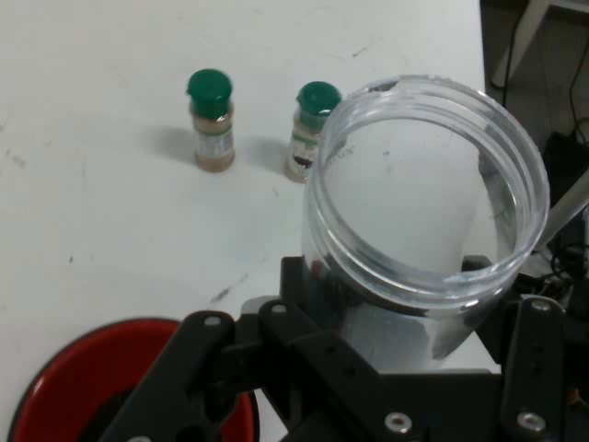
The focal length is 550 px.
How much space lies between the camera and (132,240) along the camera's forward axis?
48.8 centimetres

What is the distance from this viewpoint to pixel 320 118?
0.453 metres

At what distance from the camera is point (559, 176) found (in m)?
1.225

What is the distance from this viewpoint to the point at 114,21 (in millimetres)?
615

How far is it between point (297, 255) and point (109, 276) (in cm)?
16.0

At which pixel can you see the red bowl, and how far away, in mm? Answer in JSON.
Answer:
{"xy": [84, 378], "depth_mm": 389}

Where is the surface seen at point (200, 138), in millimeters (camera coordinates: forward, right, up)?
(492, -84, 72)

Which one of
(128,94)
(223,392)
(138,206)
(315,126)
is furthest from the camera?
(128,94)

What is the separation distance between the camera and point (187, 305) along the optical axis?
0.464m

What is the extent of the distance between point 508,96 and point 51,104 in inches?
44.54

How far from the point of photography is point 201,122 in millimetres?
469

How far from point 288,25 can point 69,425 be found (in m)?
0.469

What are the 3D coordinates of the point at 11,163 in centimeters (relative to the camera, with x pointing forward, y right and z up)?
(51.4, -25.9, 5.2)

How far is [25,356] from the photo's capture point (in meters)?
0.431

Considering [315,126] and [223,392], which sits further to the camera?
[315,126]

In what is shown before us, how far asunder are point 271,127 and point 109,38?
205 millimetres

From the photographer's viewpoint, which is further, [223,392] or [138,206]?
[138,206]

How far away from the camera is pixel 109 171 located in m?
0.520
